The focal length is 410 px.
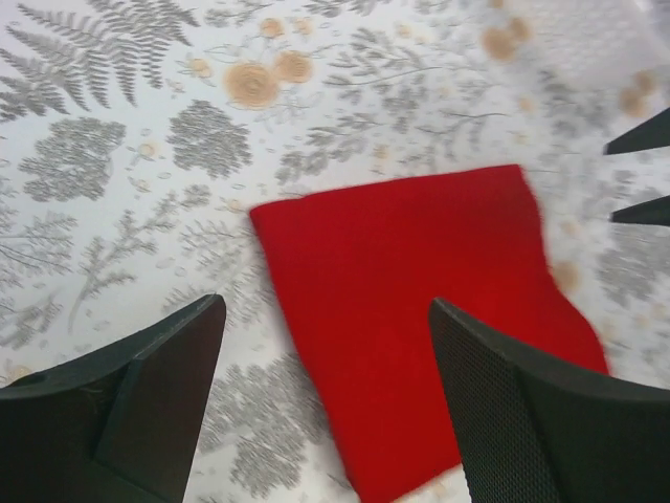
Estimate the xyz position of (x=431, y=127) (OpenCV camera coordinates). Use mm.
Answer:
(95, -115, 369)

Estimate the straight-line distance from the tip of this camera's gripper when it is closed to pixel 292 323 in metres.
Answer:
0.145

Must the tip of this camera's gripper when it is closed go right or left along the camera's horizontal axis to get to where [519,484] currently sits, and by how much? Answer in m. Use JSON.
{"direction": "right", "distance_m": 0.039}

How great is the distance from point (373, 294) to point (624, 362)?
0.268 m

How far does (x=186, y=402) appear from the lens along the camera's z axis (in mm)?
113

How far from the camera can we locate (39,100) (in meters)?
0.276

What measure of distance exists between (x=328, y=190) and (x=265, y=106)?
83mm

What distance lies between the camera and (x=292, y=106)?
0.332 metres

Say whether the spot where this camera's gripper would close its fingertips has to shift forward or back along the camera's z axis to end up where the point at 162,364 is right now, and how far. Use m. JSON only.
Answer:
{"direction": "back", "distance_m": 0.052}

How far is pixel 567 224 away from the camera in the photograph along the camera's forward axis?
1.298 feet

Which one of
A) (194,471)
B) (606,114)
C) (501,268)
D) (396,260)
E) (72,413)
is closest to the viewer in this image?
(72,413)

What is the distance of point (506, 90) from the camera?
40.5 centimetres

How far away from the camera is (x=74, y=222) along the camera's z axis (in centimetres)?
26.8

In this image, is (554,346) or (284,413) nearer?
(284,413)

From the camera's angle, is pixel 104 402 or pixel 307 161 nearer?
pixel 104 402

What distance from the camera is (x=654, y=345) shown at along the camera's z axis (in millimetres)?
400

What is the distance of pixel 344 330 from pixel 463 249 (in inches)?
4.87

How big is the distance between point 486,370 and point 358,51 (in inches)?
13.28

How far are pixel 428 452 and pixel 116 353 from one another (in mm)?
255

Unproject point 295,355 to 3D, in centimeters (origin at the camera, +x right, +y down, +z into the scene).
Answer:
(-2.2, 7.2, 29.4)

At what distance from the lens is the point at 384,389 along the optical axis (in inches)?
11.50

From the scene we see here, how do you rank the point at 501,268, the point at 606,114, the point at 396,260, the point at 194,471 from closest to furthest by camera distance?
1. the point at 194,471
2. the point at 396,260
3. the point at 501,268
4. the point at 606,114

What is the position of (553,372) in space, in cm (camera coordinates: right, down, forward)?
(4.4, 2.3, 7.9)

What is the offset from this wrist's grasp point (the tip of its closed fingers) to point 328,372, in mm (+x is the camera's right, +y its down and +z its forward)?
(2, 64, 139)

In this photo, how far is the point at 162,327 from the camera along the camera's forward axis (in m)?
0.108

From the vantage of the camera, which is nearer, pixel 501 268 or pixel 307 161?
pixel 307 161

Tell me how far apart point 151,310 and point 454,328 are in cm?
21.8
